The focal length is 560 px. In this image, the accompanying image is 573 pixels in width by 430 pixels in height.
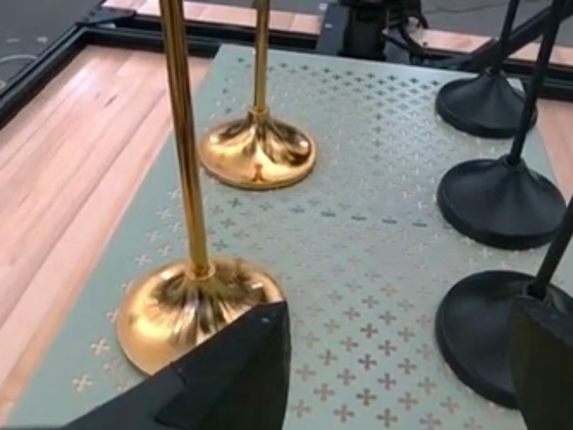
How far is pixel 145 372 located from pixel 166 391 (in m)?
0.155

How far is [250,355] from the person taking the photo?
0.079m

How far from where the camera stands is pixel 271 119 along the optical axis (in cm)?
31.7

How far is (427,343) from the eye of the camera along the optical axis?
0.230 meters

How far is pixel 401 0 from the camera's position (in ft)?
2.256

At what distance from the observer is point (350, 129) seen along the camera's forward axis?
356mm

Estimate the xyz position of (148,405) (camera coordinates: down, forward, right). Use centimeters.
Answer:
(2.2, 6.7, -1.6)

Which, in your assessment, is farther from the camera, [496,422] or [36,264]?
[36,264]

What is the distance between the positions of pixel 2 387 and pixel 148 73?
44.0cm

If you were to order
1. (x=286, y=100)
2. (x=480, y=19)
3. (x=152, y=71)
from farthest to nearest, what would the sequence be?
(x=480, y=19) → (x=152, y=71) → (x=286, y=100)

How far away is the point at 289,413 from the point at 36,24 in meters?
2.957

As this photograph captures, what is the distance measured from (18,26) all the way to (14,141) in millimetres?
2485

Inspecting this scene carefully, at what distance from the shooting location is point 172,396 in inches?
2.69

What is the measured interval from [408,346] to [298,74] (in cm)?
23.7

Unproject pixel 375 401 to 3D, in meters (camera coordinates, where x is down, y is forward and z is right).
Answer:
(0.072, 0.211, 0.035)

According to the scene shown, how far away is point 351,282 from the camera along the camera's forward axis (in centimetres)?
25.7

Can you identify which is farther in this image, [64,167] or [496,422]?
[64,167]

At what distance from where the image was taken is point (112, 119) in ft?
2.073

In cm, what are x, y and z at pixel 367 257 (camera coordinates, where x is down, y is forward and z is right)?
(2.1, 26.9, 4.0)

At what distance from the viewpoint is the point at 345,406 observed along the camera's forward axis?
0.686ft

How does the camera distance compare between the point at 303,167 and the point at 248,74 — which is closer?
the point at 303,167

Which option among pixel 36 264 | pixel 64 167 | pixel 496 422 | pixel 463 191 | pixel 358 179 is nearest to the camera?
pixel 496 422

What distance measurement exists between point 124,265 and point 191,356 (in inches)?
7.44
